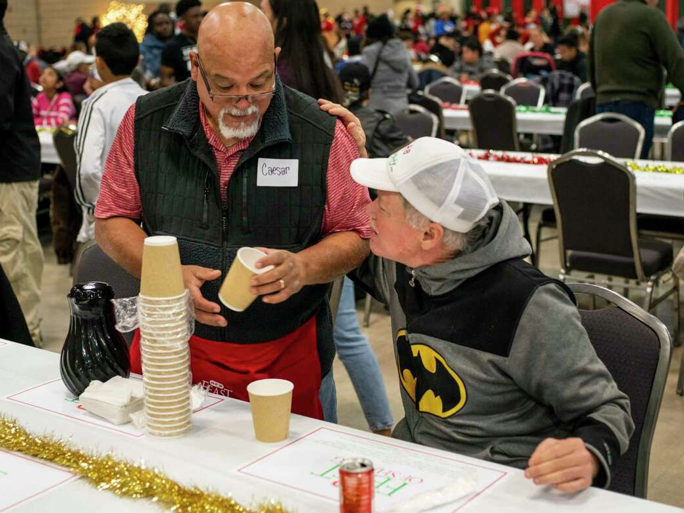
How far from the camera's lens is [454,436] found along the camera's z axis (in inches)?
66.2

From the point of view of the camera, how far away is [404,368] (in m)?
1.78

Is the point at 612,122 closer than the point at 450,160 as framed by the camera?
No

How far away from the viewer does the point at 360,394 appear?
3087 mm

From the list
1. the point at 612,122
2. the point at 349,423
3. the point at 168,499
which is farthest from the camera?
the point at 612,122

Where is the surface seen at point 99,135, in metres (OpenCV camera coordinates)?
(-0.96, -0.48, 3.50)

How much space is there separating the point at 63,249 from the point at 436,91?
177 inches

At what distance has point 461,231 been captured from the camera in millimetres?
1619

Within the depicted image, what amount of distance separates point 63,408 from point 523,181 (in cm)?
322

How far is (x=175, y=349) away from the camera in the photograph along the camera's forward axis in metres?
1.55

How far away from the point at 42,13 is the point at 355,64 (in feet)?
47.1

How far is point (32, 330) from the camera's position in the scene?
13.9 feet

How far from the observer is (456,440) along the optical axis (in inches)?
66.3

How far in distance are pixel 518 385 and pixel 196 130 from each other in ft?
2.92

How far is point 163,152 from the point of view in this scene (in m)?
1.99

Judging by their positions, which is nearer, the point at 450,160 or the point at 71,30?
the point at 450,160

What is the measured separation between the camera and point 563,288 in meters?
1.62

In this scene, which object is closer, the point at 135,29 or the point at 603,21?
the point at 603,21

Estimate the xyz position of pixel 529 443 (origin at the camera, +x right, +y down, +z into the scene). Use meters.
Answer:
(0.34, 0.34, 1.64)

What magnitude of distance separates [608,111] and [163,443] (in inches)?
197

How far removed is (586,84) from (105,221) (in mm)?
6532

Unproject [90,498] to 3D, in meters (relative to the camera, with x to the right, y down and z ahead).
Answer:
(-0.39, 0.37, 1.36)

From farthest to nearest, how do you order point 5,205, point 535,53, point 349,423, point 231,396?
point 535,53 > point 5,205 > point 349,423 > point 231,396
